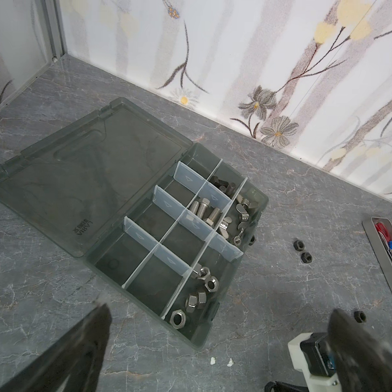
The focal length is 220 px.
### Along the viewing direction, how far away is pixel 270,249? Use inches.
About 18 in

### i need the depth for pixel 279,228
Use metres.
About 0.49 m

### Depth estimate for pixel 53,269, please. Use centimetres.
About 34 cm

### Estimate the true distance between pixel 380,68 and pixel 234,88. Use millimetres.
About 338 mm

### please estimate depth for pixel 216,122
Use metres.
About 0.60 m

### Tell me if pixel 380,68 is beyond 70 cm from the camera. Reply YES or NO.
NO

